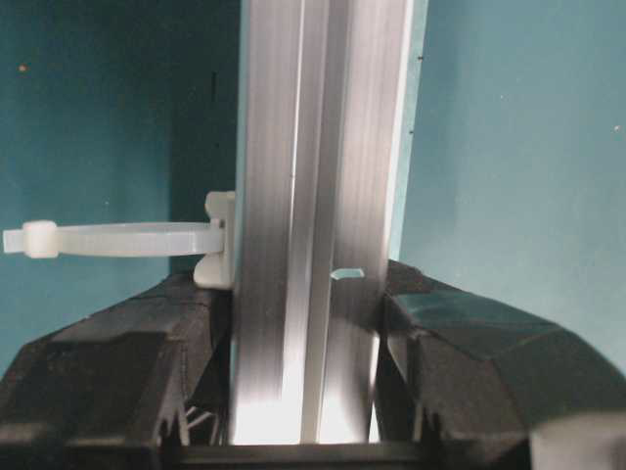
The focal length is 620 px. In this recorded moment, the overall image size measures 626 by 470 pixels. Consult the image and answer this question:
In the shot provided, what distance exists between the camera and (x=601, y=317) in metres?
0.187

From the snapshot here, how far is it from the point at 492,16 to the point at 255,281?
10.1 centimetres

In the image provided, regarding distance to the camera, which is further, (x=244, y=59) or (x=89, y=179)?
(x=89, y=179)

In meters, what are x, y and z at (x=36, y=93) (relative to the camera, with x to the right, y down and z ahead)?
(-0.070, -0.037, 0.165)

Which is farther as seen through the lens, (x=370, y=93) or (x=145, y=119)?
(x=145, y=119)

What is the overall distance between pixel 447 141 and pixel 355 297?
7.3 cm

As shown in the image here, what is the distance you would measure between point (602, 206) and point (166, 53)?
0.422 ft

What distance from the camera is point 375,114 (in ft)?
0.370

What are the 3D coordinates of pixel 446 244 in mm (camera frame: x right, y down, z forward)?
(42, 4, 181)

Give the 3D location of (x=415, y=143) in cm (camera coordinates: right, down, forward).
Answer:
(3.2, -2.4, 17.3)

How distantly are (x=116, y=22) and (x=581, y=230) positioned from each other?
14.1cm

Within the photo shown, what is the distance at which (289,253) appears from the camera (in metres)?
0.116

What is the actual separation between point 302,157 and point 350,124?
10mm

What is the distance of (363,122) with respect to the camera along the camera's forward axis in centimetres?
11.3

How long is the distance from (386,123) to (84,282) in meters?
0.109

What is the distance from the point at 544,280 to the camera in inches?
7.23

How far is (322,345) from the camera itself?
121mm

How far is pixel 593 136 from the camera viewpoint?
0.173 metres

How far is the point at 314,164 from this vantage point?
11.4 cm

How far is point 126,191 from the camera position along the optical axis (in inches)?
6.77
